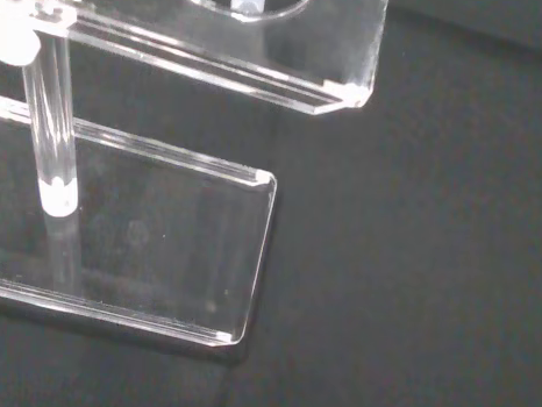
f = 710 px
Depth of the spot at [437, 98] from the viewer? Use meters. Answer in JSON.
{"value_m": 0.434}
what is distance of the spot at [510, 249] to the camera
Use meters. Answer in JSON.
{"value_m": 0.395}
Say the depth of the spot at [220, 252]. Use meters. Answer in JSON.
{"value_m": 0.353}
Give the depth of the spot at [282, 343] relative to the camera. Use meters. Answer in JSON.
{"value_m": 0.341}
